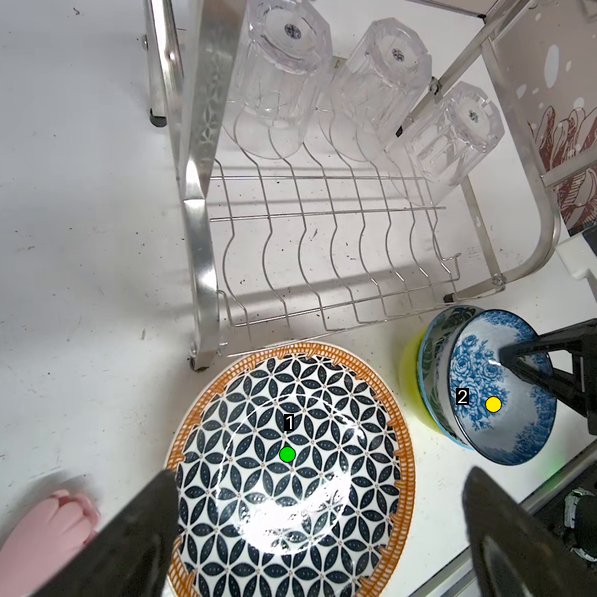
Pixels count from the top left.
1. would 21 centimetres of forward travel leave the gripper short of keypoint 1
No.
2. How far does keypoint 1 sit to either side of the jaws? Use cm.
Just about 2.4 centimetres left.
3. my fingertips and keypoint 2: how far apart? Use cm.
Around 28.6 centimetres, I'd say.
